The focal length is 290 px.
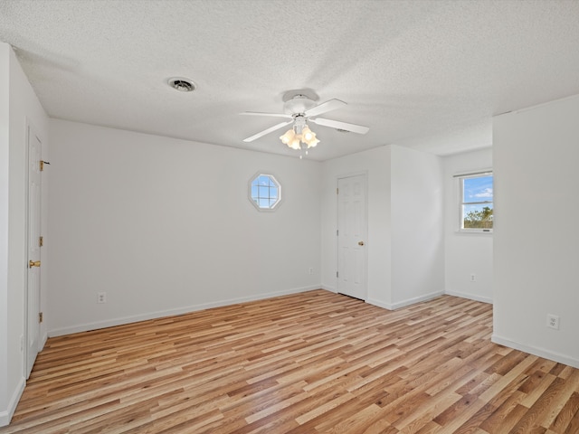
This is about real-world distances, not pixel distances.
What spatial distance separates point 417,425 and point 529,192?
2.42m

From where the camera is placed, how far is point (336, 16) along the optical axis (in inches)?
61.7

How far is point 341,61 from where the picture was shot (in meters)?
2.00

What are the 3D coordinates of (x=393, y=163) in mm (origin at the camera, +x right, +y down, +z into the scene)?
(1530, -795, 4223)

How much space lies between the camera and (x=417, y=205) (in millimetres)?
4574

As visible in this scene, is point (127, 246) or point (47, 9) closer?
point (47, 9)

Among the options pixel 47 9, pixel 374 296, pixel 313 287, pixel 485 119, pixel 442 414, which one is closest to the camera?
pixel 47 9

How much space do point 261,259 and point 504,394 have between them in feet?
11.1

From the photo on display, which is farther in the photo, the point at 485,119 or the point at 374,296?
the point at 374,296

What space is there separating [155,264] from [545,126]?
4615 mm

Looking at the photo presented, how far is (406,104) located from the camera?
2.75 m

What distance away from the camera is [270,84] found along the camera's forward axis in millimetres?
2342

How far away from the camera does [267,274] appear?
189 inches

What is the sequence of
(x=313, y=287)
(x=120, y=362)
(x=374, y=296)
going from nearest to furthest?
(x=120, y=362)
(x=374, y=296)
(x=313, y=287)

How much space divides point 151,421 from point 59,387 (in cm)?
98

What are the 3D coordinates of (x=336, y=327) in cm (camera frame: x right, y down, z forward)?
(57, 135, 348)

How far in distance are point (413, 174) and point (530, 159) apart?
1.76 m

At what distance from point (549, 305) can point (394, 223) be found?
1927mm

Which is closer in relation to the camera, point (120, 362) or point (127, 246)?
point (120, 362)

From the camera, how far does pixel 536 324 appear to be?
9.12 feet

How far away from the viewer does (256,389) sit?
2225 millimetres

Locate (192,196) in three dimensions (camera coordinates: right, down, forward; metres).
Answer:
(-1.39, -0.29, 4.09)

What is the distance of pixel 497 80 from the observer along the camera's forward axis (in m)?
2.27
